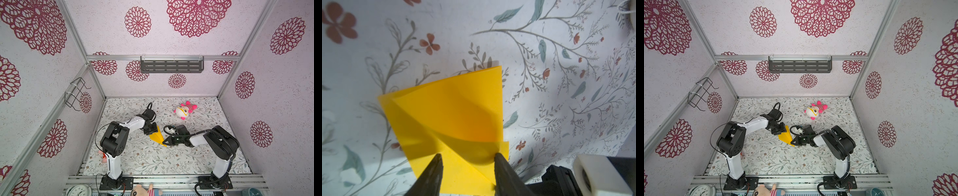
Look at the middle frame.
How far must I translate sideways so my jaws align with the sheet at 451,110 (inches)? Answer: 0.6 in left
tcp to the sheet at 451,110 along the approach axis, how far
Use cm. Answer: Around 1.7 cm
